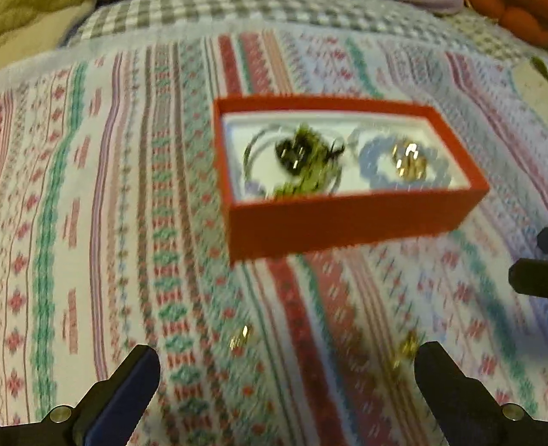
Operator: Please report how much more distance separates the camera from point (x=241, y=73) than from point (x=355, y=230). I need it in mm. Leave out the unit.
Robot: 108
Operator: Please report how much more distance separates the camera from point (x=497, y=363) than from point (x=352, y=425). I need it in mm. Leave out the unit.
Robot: 21
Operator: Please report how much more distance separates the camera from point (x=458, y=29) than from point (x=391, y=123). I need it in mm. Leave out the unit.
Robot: 207
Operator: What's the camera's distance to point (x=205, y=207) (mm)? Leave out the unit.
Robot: 199
